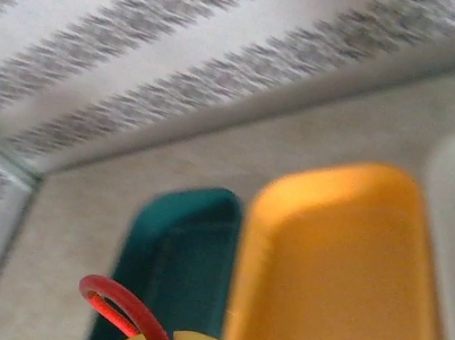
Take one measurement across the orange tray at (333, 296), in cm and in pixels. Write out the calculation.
Actual size ≈ 16.9 cm
Edge pixels: (228, 309), (433, 304)
Size in the image = √((433 − 228)² + (309 − 304)²) = 205 px
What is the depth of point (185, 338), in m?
0.086
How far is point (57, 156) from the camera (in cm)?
89.8
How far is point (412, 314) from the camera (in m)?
0.379
